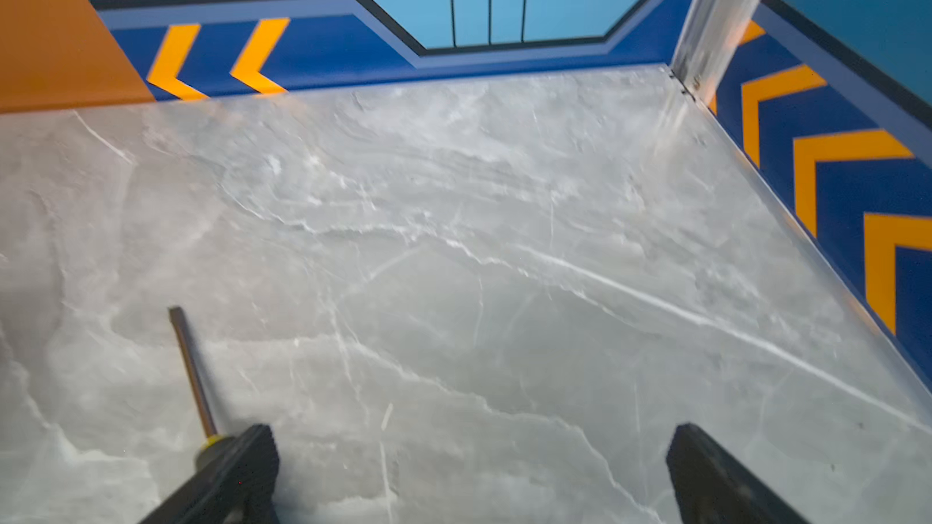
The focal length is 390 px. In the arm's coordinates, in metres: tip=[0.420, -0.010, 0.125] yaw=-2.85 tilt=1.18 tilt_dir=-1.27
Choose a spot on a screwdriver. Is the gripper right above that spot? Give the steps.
Screwdriver: at (192, 372)
Spot straight below the gripper: (482, 511)
Offset right in the image ≈ -0.160 m
Offset up in the image ≈ 0.059 m
Image right, in the arm's axes = (cos(yaw), sin(yaw)) = (cos(-2.85), sin(-2.85)) = (-0.958, -0.287)
Image up, in the arm's axes = (-sin(yaw), cos(yaw)) = (0.287, -0.958)
Move = offset right × image right + offset up × image up = -0.160 × (-0.958, -0.287) + 0.059 × (0.287, -0.958) = (0.170, -0.011) m
Goal = tip + move = (0.420, -0.010) + (0.170, -0.011) = (0.590, -0.021) m
Length of the move = √(0.170² + (-0.011)²) = 0.170 m
Lined up (within 0.02 m)? 0.170 ≥ 0.02, so no
